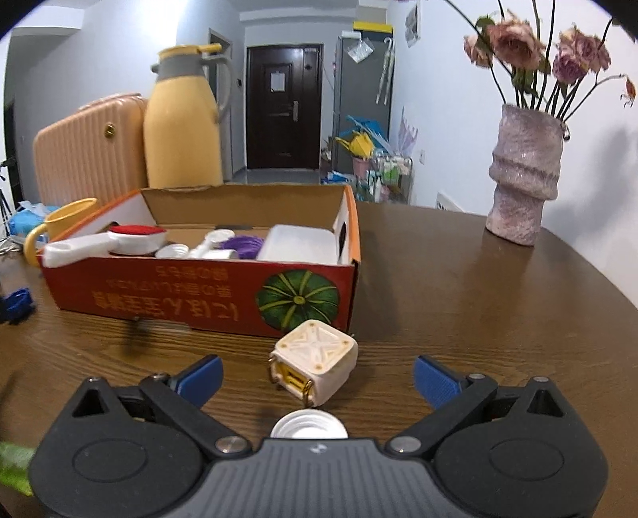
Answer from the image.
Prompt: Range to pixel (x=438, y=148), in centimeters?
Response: That's 135.4 centimeters.

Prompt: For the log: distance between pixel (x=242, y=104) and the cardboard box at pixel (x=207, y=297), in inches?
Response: Looks like 184.1 inches.

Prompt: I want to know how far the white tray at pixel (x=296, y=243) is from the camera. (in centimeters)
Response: 24.1 centimeters, roughly.

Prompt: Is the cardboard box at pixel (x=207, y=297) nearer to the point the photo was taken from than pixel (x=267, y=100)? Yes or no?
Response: yes

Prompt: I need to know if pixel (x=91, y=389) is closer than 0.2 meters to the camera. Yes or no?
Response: yes

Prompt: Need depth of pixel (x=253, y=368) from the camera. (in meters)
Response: It's 0.204 meters away.

